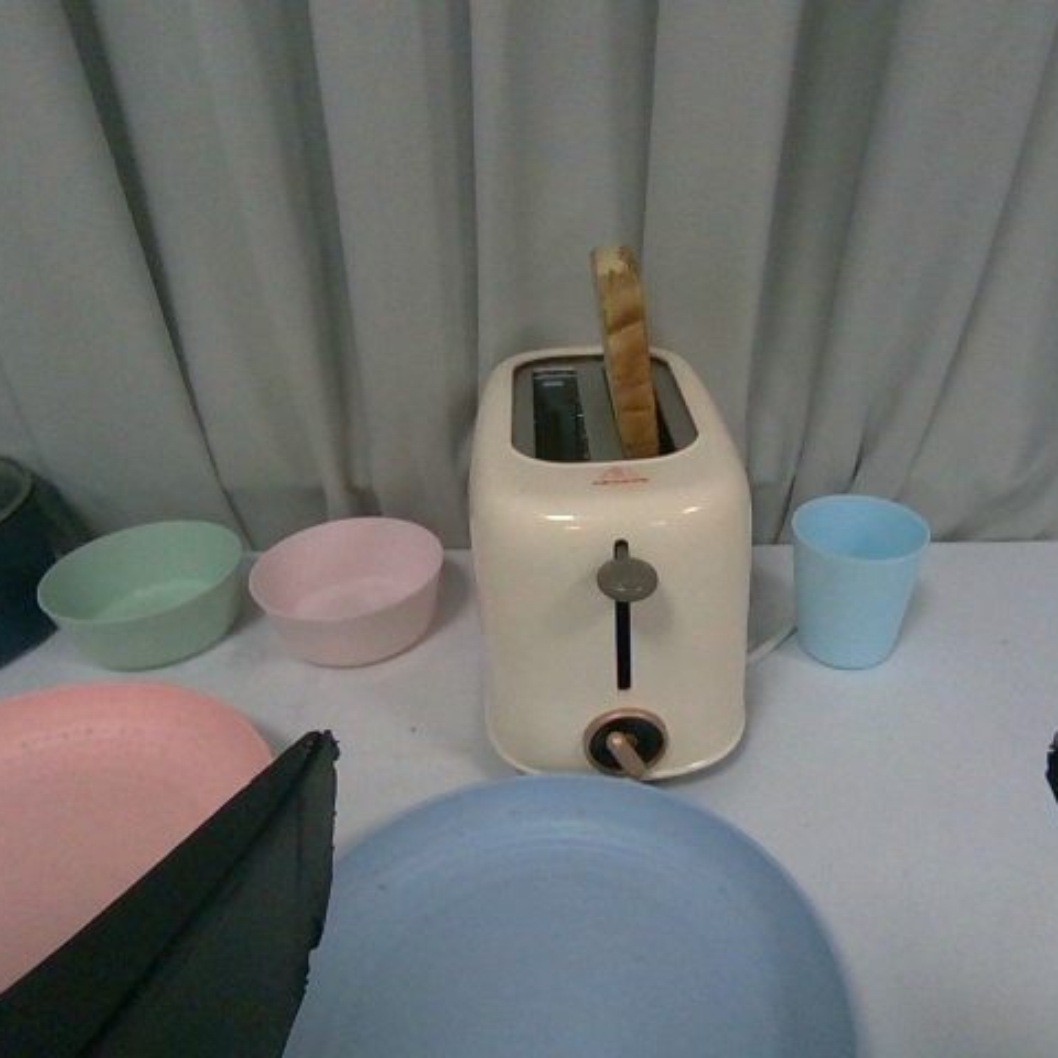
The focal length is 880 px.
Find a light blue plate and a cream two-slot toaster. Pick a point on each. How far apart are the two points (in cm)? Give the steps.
Light blue plate: at (554, 915), depth ≈ 37.7 cm
Cream two-slot toaster: at (613, 560), depth ≈ 35.9 cm
Offset across the image ≈ 15.6 cm
Depth offset = 37.7 - 35.9 = 1.8 cm
Distance = √(offset across the image² + depth offset²) = √(15.6² + 1.8²) = 15.7 cm
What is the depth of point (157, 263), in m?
0.531
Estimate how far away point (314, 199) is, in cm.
50.2
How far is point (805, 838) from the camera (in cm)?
41.8
